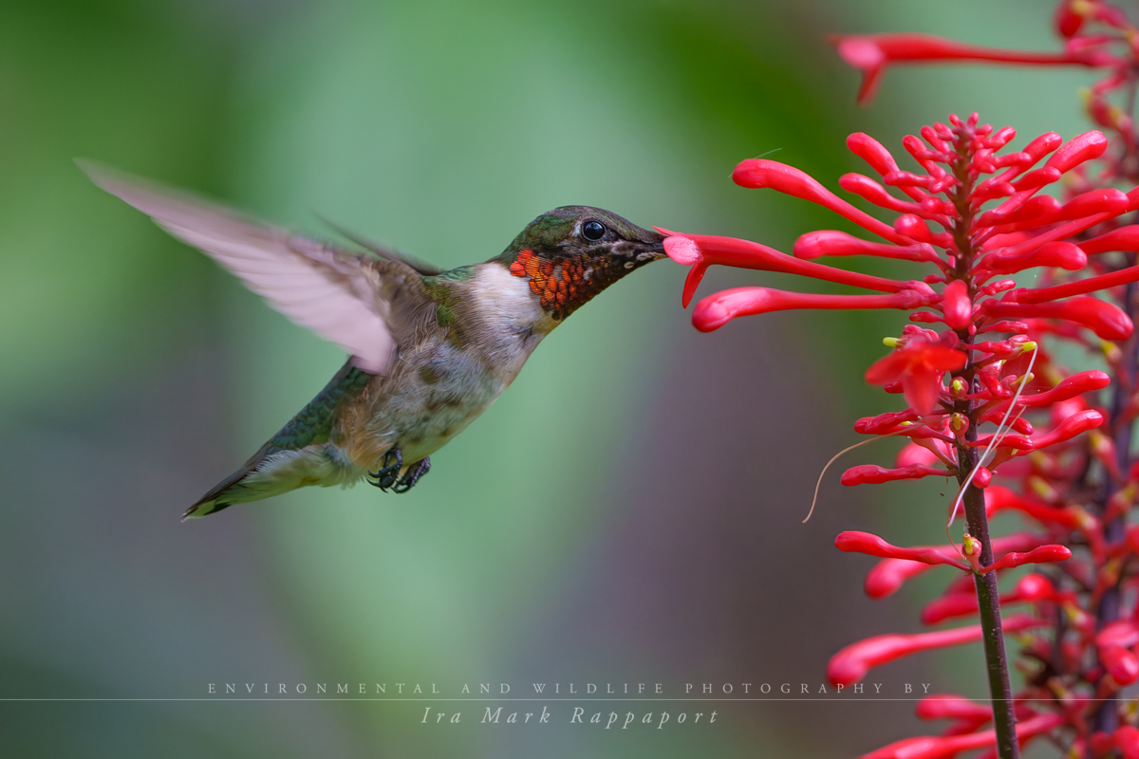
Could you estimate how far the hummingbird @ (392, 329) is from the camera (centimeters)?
17.0 centimeters or so.
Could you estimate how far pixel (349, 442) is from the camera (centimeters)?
17.6 centimeters or so.
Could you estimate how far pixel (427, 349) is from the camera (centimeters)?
17.1 centimeters or so.
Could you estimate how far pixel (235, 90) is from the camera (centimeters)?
23.2 centimeters or so.
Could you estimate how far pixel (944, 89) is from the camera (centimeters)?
23.1 centimeters or so.
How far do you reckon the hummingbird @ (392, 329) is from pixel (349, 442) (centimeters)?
Around 1.7 centimeters, point to point.
